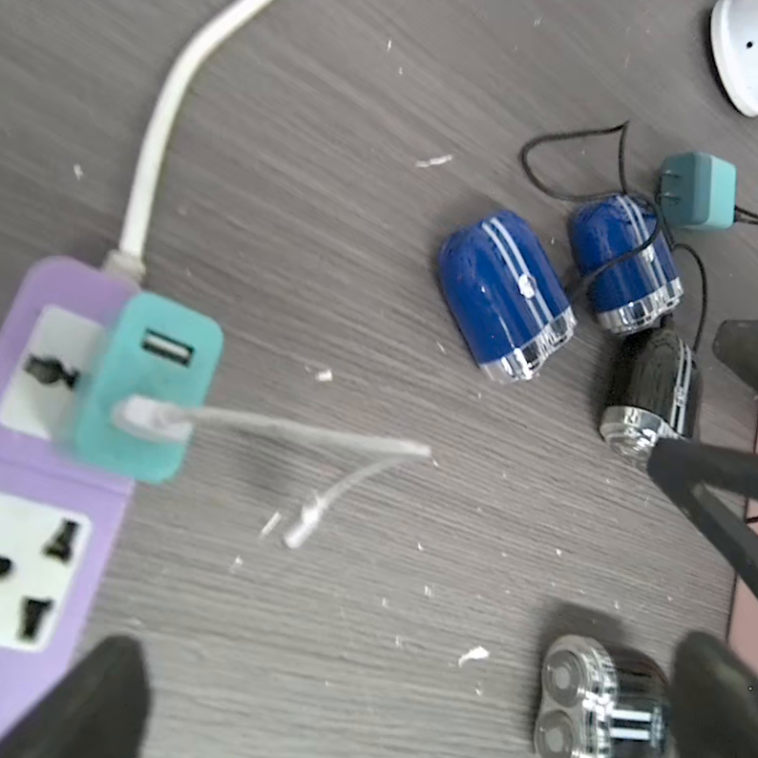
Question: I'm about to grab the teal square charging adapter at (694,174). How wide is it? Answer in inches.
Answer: 2.0in

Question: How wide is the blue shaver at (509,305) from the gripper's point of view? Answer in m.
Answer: 0.053m

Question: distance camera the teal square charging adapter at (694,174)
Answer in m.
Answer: 0.401m

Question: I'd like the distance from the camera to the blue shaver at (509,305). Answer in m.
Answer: 0.287m

